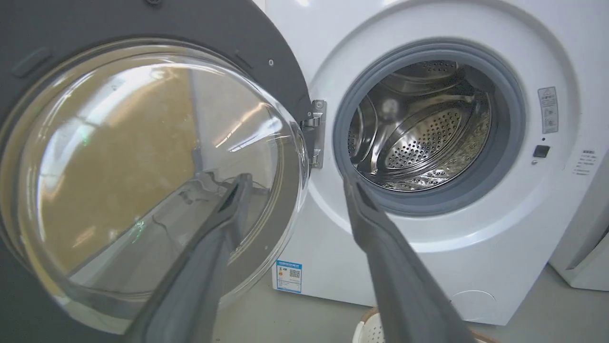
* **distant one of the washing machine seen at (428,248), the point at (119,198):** The washing machine seen at (428,248)
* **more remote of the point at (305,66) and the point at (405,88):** The point at (405,88)
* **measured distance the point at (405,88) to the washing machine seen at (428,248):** 48.9 centimeters
